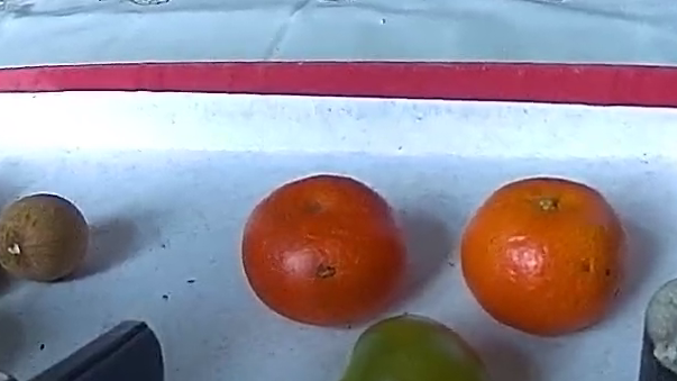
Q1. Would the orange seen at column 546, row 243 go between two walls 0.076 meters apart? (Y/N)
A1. Y

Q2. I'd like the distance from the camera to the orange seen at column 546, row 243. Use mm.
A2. ~200 millimeters

